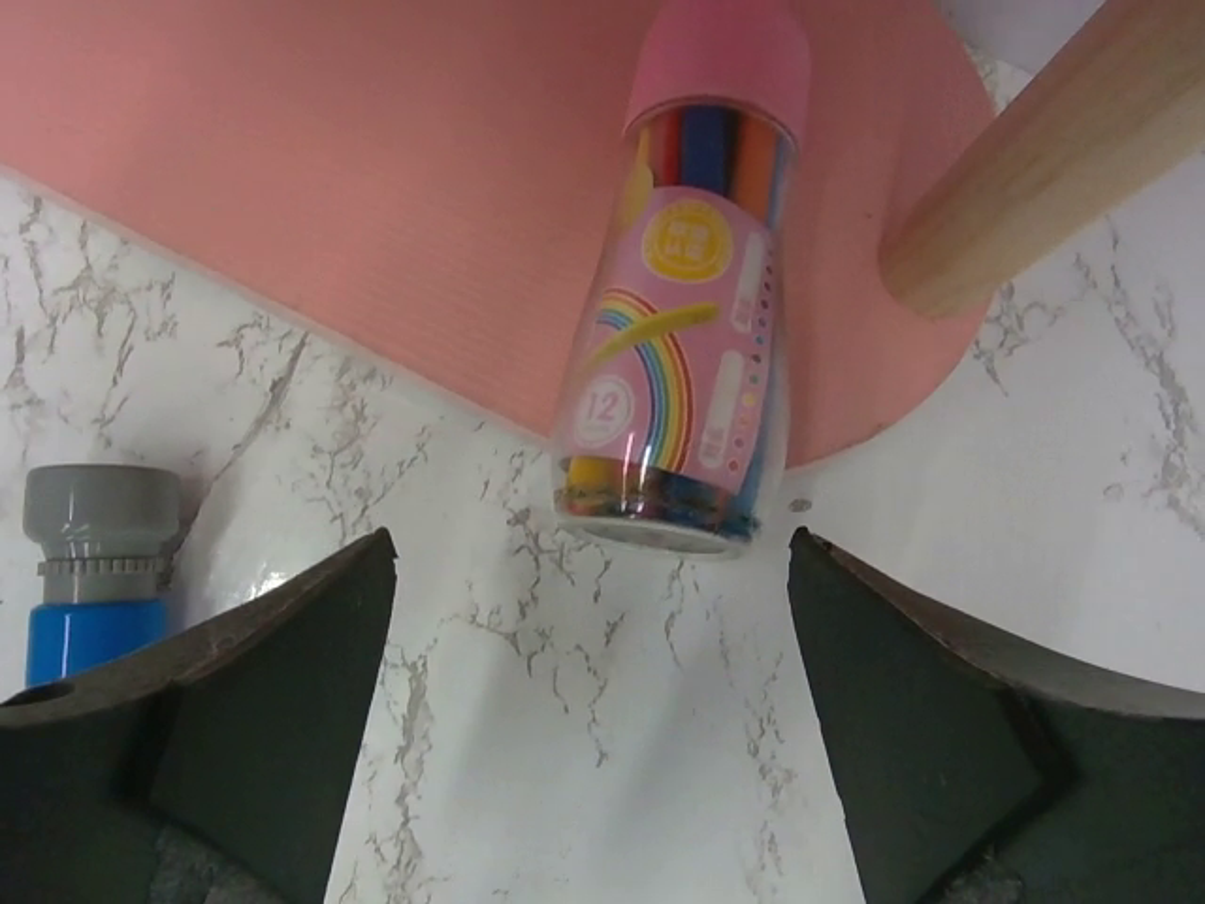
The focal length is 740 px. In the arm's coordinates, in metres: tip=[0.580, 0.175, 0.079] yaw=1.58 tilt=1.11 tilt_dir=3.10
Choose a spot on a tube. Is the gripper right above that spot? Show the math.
Tube: pixel (95, 565)
Where the gripper would land: (573, 578)
Gap right in the image ≈ -0.114 m
Gap up in the image ≈ 0.001 m
Image right, in the arm's axes = (cos(yaw), sin(yaw)) = (cos(1.58), sin(1.58)) = (-0.009, 1.000)
Image up, in the arm's axes = (-sin(yaw), cos(yaw)) = (-1.000, -0.009)
Move = gap right * image right + gap up * image up = -0.114 * (-0.009, 1.000) + 0.001 * (-1.000, -0.009) = (0.000, -0.114) m
Goal = tip + move = (0.580, 0.175) + (0.000, -0.114) = (0.580, 0.061) m
Length of the move = sqrt(0.000^2 + (-0.114)^2) = 0.114 m
Lined up (within 0.02 m)? 0.114 >= 0.02, so no
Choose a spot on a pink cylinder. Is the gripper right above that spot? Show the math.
Pink cylinder: pixel (682, 322)
Where the gripper would land: (573, 578)
Gap right in the image ≈ 0.016 m
Gap up in the image ≈ 0.043 m
Image right, in the arm's axes = (cos(yaw), sin(yaw)) = (cos(1.58), sin(1.58)) = (-0.009, 1.000)
Image up, in the arm's axes = (-sin(yaw), cos(yaw)) = (-1.000, -0.009)
Move = gap right * image right + gap up * image up = 0.016 * (-0.009, 1.000) + 0.043 * (-1.000, -0.009) = (-0.043, 0.016) m
Goal = tip + move = (0.580, 0.175) + (-0.043, 0.016) = (0.537, 0.191) m
Length of the move = sqrt((-0.043)^2 + 0.016^2) = 0.046 m
Lined up (within 0.02 m)? 0.046 >= 0.02, so no
